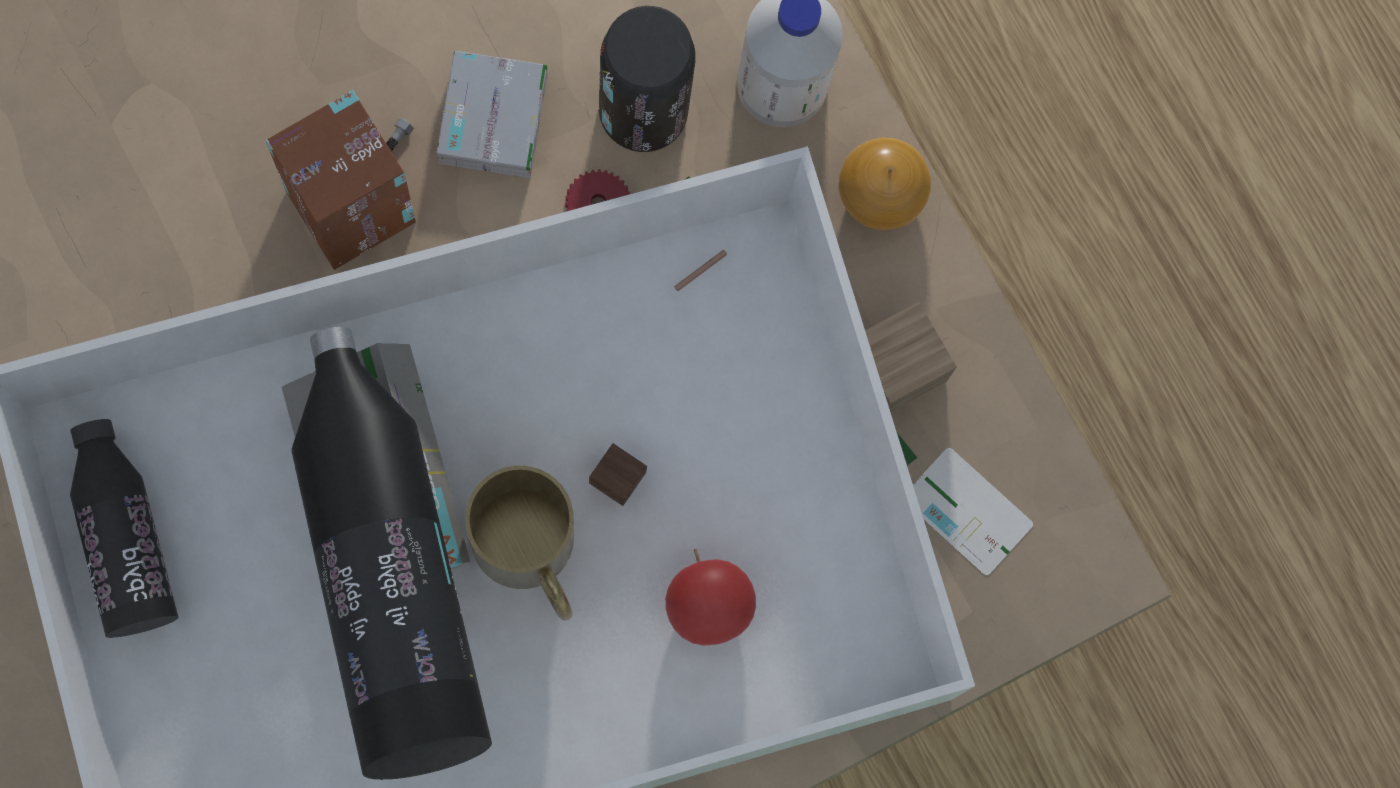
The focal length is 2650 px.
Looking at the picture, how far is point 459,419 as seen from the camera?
1961 millimetres

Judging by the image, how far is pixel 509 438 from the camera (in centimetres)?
196.0

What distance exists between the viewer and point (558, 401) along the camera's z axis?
1.967 m

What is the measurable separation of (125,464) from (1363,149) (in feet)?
4.625

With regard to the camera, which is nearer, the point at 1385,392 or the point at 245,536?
the point at 245,536

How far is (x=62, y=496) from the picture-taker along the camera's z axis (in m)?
1.936

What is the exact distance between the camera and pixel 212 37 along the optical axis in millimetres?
2012

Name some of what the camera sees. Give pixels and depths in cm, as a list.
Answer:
- bottle (788,60): 189.4 cm
- mug (522,531): 194.3 cm

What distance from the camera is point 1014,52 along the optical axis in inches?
107.81

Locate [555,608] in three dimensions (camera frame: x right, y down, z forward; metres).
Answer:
(-0.104, 0.154, 1.904)

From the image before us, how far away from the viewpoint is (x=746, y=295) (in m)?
1.989

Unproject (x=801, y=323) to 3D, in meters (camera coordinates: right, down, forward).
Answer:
(0.076, -0.053, 1.987)

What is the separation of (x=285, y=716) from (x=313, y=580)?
10.0 cm

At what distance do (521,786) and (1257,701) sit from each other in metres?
0.981

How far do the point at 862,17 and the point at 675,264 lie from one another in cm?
82.3

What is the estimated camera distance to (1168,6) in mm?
2756

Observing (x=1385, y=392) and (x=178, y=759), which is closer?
(x=178, y=759)
